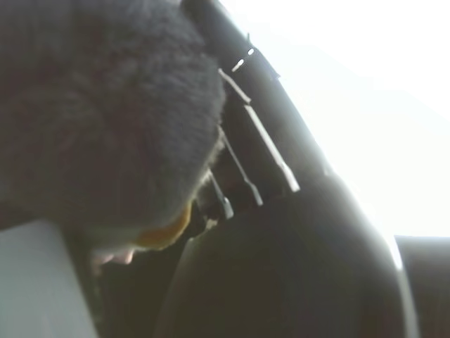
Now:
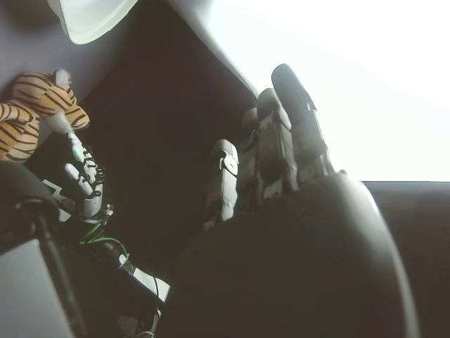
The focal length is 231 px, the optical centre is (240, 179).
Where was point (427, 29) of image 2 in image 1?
[382, 96]
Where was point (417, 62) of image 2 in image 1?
[373, 125]
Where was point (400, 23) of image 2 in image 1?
[355, 89]
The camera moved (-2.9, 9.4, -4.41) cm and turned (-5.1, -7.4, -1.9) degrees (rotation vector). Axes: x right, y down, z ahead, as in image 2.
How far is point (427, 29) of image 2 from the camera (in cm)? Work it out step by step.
Same point in image 1: (382, 96)
Lens distortion: too large to triangulate
Depth ≈ 38.7 cm
